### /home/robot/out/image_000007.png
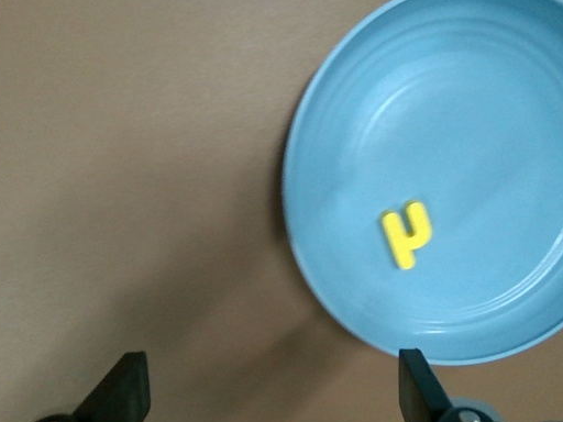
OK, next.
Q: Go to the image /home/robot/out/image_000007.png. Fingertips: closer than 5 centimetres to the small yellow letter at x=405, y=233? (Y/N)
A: N.
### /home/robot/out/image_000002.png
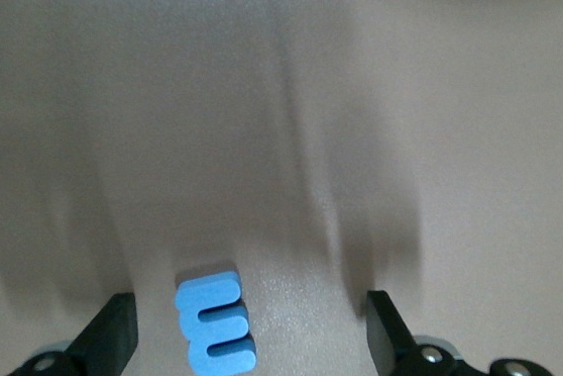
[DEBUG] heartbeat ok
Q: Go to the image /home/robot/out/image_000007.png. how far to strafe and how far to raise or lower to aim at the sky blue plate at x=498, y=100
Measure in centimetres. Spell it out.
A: Right: twelve centimetres, up: eleven centimetres.
